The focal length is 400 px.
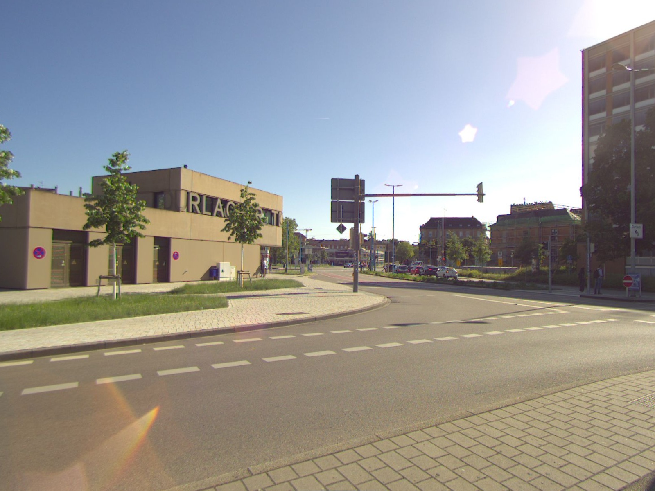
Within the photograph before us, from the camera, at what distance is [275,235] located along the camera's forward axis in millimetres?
38490

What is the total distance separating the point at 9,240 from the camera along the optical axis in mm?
19947

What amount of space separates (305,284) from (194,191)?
1128cm

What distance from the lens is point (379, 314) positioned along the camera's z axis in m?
11.3

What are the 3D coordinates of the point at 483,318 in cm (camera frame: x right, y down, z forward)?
(402, 182, 1025)

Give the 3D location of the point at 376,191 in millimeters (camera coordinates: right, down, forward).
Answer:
(2705, -2906, 22389)

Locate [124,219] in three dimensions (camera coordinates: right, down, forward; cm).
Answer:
(-778, -94, 1577)

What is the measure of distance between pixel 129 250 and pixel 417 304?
730 inches

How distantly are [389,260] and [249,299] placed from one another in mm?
44433

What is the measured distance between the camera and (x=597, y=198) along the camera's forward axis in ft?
133

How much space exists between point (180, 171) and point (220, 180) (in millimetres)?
3968

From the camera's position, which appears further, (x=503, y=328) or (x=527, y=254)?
(x=527, y=254)

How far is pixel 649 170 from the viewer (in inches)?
1428

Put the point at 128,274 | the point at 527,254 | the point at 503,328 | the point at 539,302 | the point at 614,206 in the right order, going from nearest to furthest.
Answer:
the point at 503,328 < the point at 539,302 < the point at 128,274 < the point at 614,206 < the point at 527,254

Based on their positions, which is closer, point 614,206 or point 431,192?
point 431,192

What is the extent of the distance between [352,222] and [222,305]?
10.4m

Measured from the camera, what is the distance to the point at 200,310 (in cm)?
1187

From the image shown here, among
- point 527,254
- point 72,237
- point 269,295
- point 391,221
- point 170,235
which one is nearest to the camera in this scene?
point 269,295

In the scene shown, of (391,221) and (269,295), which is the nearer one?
(269,295)

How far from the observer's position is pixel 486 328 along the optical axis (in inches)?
344

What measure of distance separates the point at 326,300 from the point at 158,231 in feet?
52.6

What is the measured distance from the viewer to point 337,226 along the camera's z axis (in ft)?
73.3

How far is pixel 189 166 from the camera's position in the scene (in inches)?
1126
